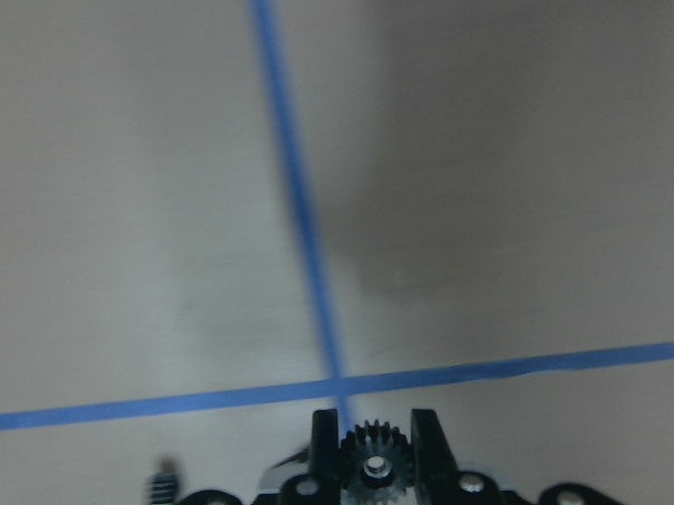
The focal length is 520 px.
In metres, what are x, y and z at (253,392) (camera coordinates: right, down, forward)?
(-0.044, 0.074, 0.271)

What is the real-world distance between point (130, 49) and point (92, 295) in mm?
120

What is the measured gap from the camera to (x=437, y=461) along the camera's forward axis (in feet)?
0.41

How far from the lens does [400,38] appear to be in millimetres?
234

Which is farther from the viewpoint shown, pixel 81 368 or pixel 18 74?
pixel 81 368

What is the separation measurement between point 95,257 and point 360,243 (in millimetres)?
131

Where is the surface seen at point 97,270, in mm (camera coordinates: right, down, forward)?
(-119, 9, 257)

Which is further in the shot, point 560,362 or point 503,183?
point 560,362

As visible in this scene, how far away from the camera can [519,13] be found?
0.762ft

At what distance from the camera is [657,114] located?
24.2 cm

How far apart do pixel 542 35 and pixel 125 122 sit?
19.5cm

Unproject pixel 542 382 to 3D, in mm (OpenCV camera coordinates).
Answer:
(107, 68, 271)

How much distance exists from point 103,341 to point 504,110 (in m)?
0.23

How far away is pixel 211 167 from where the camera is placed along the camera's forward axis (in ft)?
0.81

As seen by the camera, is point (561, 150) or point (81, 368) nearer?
point (561, 150)

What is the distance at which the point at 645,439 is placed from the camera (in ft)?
0.91

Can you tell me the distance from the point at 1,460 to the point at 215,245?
172 mm

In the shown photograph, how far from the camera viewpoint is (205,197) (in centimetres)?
24.9

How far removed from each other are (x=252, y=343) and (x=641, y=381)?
8.02 inches

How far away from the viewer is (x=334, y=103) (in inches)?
9.45

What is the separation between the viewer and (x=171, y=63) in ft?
0.77
